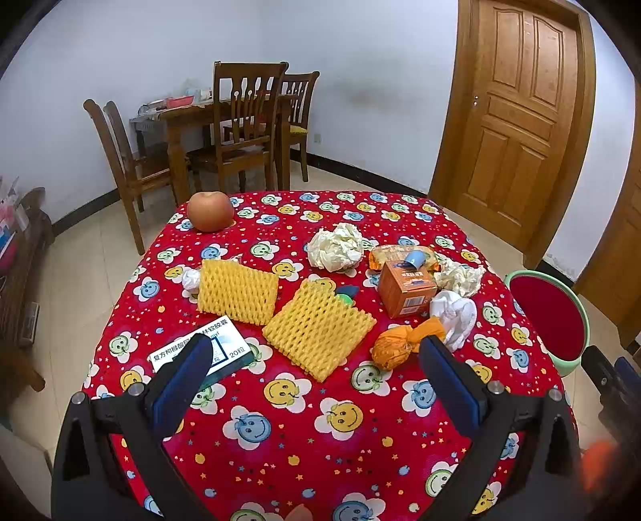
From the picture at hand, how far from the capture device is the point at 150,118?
0.874 metres

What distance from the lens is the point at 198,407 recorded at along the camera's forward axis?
165mm

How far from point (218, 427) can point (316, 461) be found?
3.20 inches

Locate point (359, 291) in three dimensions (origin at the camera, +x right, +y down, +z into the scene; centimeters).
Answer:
(4.9, 3.0, 28.3)

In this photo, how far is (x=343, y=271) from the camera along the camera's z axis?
30.7 cm

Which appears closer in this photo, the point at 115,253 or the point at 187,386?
the point at 187,386

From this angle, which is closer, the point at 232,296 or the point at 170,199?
the point at 232,296

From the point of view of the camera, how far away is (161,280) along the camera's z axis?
272 mm

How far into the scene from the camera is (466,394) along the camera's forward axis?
63mm

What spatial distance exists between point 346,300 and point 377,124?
182.9 cm

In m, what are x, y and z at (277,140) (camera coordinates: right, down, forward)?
(-0.257, -0.787, 1.407)

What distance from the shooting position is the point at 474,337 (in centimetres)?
23.5

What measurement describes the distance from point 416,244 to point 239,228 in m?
0.280

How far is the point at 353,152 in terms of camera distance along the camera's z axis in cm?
191.0

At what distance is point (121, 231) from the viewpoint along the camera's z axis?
1.346 m

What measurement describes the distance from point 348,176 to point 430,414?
2091 mm

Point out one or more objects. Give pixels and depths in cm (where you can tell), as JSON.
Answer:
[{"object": "orange wad", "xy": [395, 347], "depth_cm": 19.1}, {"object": "orange box", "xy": [407, 291], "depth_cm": 22.7}, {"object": "apple", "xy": [210, 211], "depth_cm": 34.5}, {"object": "red smiley tablecloth", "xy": [305, 449], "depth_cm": 14.9}, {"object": "white medicine box", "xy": [228, 353], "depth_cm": 19.1}, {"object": "bin", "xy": [551, 317]}]

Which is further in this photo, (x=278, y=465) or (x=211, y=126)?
(x=211, y=126)
